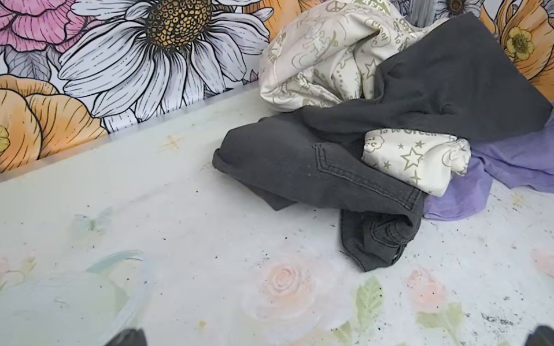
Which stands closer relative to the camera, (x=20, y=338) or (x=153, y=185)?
(x=20, y=338)

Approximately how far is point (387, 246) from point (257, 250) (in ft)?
0.482

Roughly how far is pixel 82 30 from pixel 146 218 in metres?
0.245

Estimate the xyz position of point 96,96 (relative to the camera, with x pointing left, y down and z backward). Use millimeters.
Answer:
(251, -106, -598)

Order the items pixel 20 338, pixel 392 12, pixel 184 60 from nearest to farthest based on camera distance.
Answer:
pixel 20 338 → pixel 392 12 → pixel 184 60

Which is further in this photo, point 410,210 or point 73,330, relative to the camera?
point 73,330

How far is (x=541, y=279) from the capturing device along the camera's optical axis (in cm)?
41.3

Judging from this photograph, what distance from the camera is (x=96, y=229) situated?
498mm

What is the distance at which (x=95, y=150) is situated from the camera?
0.591 meters

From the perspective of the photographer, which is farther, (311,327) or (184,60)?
(184,60)

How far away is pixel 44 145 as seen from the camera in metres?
0.603

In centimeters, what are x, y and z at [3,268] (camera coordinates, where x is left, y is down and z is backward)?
(27.8, 8.9, -47.1)

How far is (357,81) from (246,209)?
0.212 meters

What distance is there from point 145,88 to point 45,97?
125 mm

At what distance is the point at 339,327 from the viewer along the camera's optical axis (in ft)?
1.302

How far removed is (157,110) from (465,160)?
477 millimetres

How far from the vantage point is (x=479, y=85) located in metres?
0.516

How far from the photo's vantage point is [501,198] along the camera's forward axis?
1.616 feet

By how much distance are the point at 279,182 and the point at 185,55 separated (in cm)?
29.4

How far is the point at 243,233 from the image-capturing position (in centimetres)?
48.1

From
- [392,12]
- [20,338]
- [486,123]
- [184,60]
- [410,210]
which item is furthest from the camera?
[184,60]

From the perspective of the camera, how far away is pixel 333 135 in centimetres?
51.0

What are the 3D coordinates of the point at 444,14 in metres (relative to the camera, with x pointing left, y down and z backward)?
(-0.393, -0.347, -0.834)
